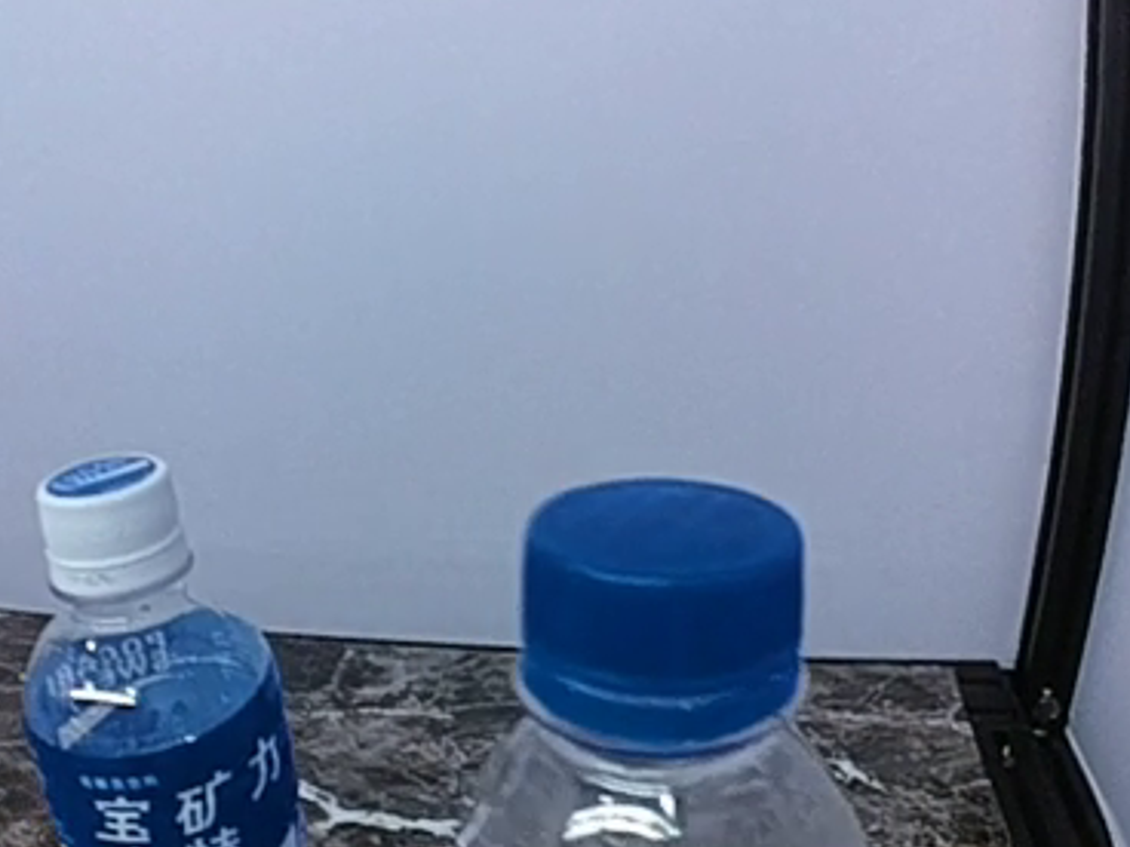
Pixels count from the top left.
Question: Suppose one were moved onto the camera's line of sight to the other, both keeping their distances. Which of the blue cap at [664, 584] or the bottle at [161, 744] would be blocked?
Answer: The bottle

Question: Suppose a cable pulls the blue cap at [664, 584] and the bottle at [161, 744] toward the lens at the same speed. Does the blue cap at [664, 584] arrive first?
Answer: Yes

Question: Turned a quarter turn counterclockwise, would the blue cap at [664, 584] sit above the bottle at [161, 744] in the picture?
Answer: Yes

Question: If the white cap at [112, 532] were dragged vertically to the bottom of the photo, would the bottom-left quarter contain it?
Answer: Yes

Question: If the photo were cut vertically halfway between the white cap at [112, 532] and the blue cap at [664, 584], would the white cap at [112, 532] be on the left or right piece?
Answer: Left

